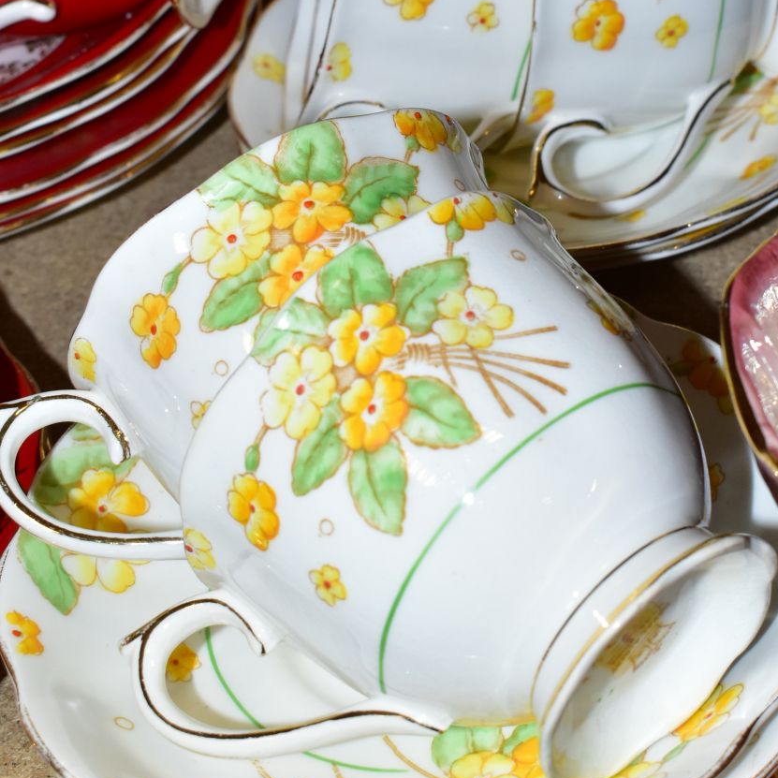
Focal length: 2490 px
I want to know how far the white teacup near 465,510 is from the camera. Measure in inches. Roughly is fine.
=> Estimated at 13 in.
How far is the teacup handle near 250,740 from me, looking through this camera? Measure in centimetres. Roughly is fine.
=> That's 34 cm.
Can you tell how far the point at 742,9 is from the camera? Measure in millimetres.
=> Its depth is about 459 mm.
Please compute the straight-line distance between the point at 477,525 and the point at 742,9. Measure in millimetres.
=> They're about 152 mm apart.
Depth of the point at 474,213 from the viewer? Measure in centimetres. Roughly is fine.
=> It's about 35 cm away.
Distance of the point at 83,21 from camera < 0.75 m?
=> Yes
